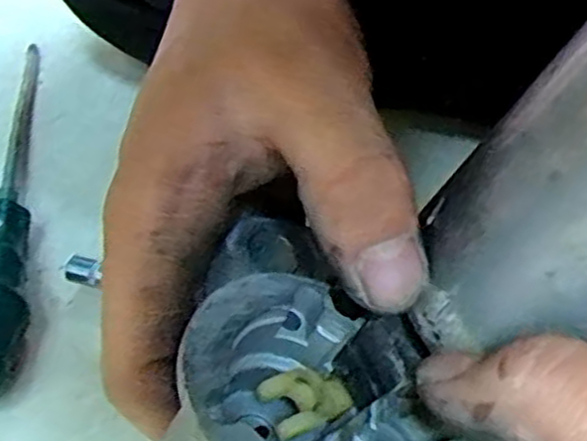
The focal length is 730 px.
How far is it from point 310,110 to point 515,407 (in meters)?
0.071

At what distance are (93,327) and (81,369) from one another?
0.071 ft

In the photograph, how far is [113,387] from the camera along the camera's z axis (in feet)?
0.545

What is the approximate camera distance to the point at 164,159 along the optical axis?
0.164m

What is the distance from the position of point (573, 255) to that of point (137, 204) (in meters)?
0.092

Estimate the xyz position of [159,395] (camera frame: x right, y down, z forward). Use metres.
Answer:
(-0.030, 0.039, 0.163)

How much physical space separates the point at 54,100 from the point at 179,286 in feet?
0.875

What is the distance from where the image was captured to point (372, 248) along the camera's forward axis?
0.493 feet

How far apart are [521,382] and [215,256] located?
3.11 inches

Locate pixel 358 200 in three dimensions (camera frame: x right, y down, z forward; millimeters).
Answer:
(13, -4, 147)

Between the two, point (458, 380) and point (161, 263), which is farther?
point (161, 263)

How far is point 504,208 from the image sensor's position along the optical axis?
140mm

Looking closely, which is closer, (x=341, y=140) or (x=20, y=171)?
(x=341, y=140)

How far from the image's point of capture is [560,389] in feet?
0.396

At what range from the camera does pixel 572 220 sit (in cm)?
12.9

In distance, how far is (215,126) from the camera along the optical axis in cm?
16.6

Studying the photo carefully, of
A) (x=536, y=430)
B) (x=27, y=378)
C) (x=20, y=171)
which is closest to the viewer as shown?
(x=536, y=430)

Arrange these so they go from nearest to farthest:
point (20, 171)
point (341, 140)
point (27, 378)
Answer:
point (341, 140) → point (27, 378) → point (20, 171)

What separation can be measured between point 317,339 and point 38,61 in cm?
32.5

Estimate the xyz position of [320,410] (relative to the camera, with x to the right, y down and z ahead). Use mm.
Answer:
(6, 40, 152)

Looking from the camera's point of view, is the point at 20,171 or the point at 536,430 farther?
the point at 20,171

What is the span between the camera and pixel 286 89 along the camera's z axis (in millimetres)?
159

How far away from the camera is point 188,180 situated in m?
0.164
